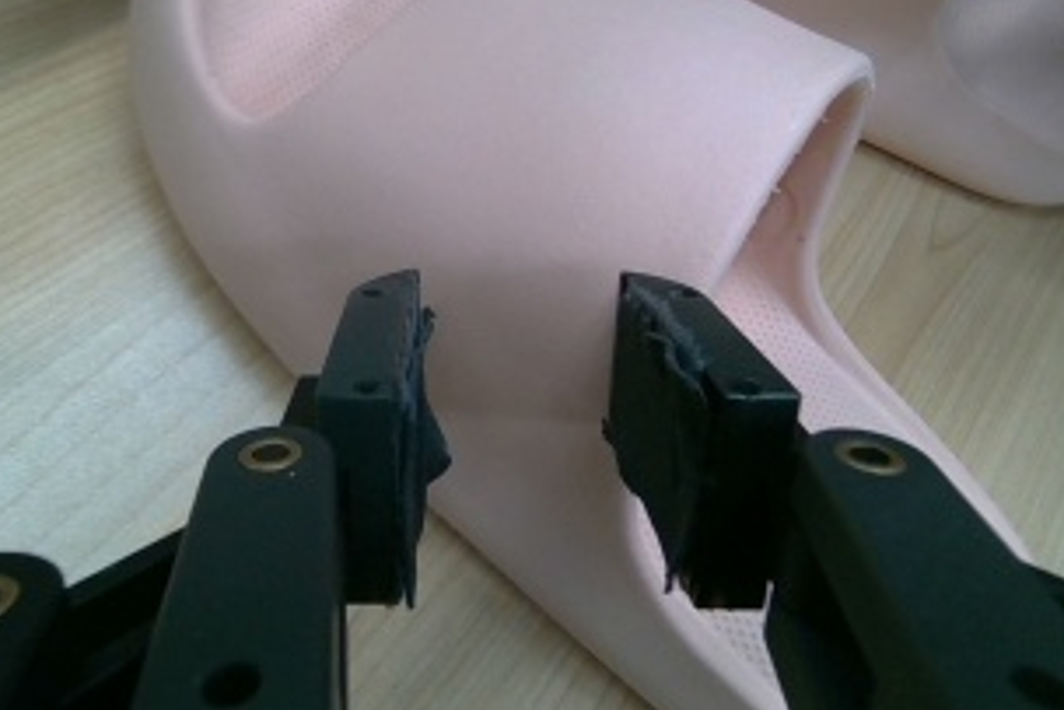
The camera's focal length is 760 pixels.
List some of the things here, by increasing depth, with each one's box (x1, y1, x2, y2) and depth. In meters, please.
- black plastic object: [315, 273, 448, 605], 0.089 m
- black plastic object: [606, 273, 802, 609], 0.091 m

